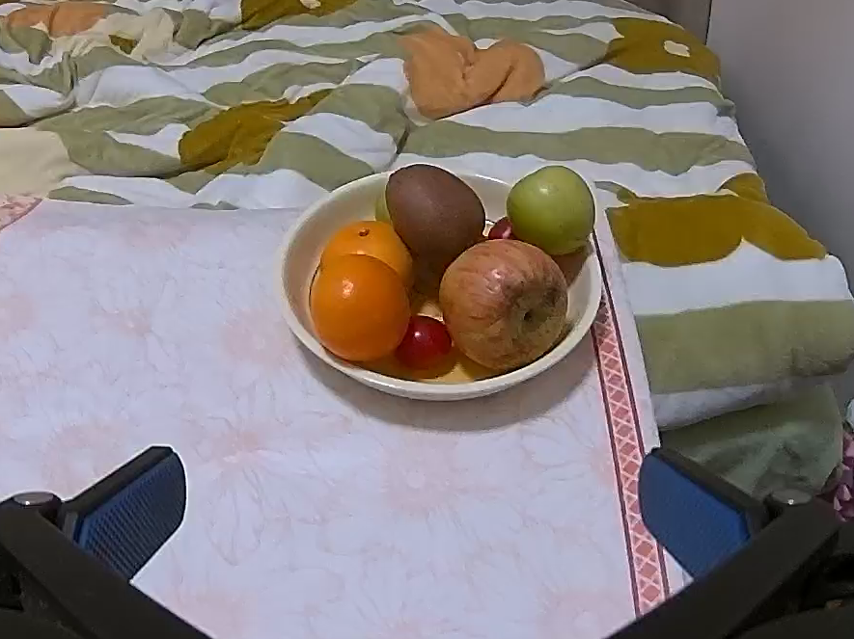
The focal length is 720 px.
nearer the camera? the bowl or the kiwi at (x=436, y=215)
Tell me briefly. Closer: the kiwi
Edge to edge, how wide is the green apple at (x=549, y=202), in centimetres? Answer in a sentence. It measures about 5.4 cm.
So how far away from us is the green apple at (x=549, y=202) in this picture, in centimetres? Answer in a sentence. That's 43.1 cm.
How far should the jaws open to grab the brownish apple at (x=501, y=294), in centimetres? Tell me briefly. Around 6.9 cm across.
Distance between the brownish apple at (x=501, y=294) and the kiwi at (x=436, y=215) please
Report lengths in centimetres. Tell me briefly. approx 7.3 cm
